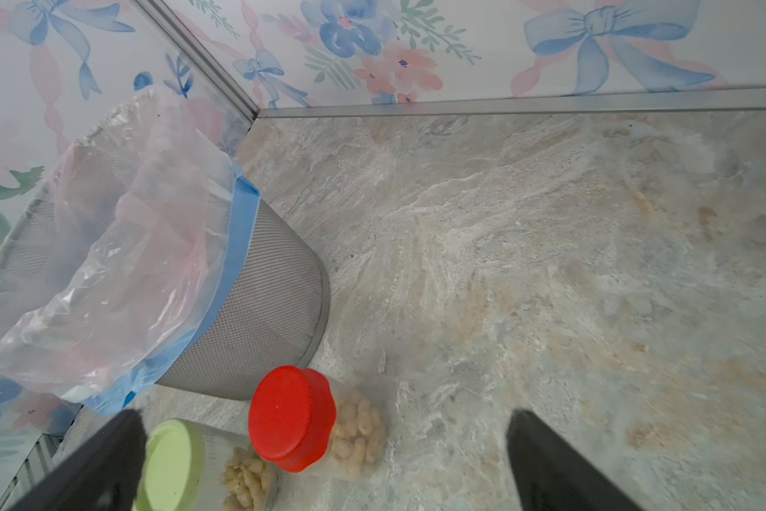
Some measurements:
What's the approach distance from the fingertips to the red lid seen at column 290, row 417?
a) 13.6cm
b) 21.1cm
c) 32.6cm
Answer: a
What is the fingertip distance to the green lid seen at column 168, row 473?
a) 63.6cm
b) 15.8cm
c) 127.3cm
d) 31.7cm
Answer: d
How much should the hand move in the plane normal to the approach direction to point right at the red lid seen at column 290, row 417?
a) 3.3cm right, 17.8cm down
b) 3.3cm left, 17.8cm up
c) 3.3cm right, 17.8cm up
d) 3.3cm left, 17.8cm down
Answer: d
